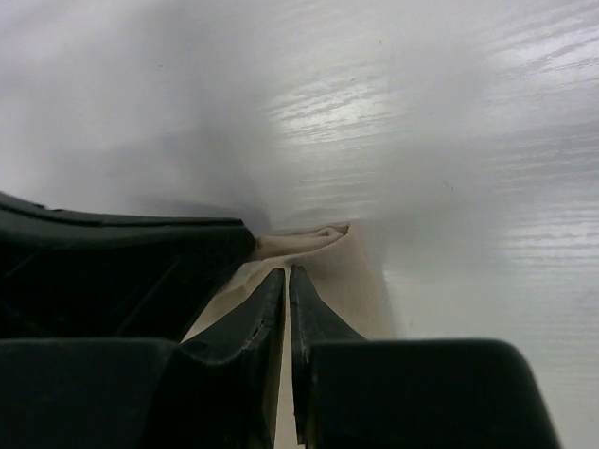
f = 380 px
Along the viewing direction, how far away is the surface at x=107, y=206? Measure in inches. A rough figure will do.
8
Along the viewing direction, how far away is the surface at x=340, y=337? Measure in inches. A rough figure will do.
3
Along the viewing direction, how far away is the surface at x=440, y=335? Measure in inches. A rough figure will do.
7
